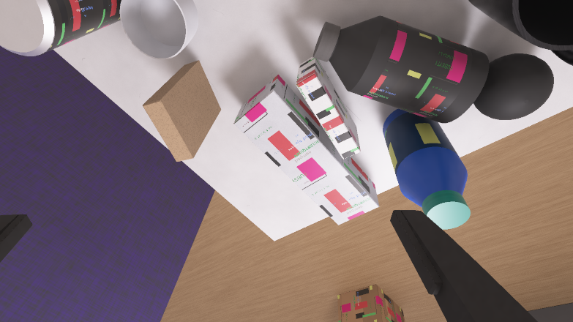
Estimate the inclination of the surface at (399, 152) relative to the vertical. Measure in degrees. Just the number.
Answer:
0
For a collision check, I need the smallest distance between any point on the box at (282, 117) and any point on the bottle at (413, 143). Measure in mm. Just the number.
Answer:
44
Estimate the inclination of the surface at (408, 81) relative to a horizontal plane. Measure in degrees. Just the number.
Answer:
1
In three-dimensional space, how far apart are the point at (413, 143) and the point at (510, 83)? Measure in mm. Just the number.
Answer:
85
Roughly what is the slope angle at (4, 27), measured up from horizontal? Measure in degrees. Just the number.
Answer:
0
